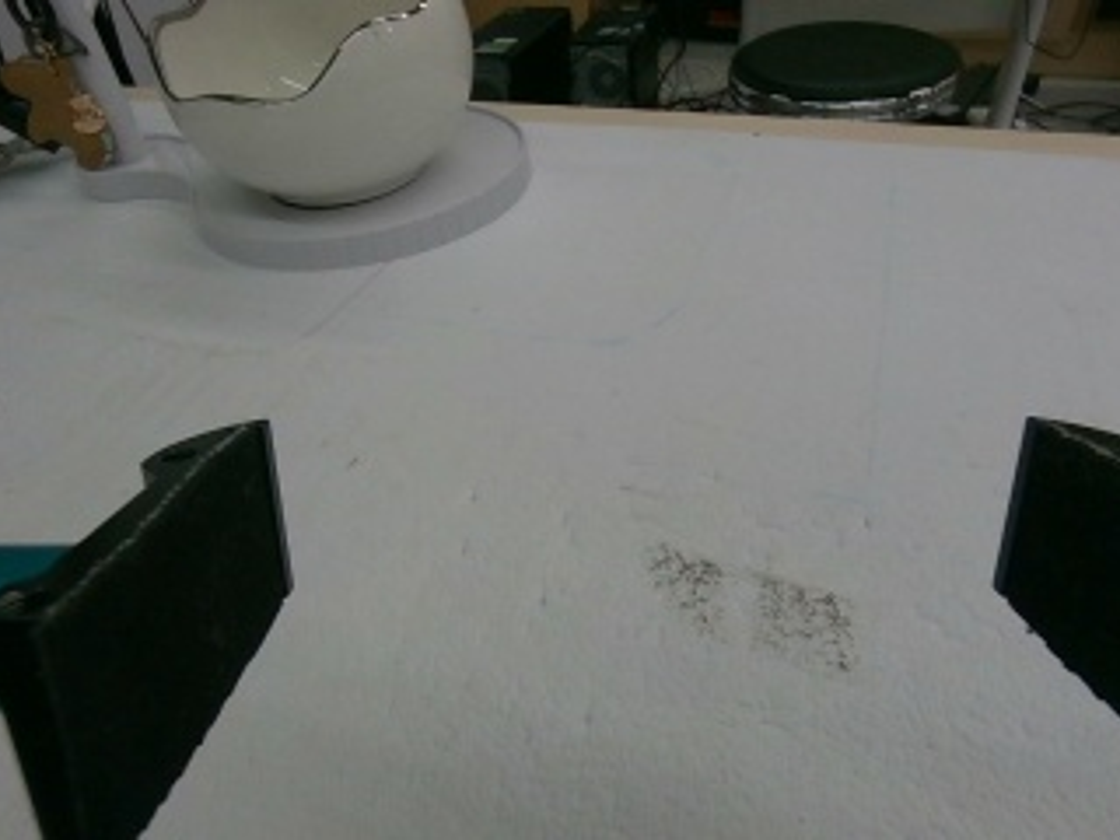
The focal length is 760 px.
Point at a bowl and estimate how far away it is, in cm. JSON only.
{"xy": [316, 85], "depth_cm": 28.6}
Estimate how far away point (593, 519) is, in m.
0.21
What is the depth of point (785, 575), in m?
0.19
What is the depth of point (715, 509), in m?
0.21
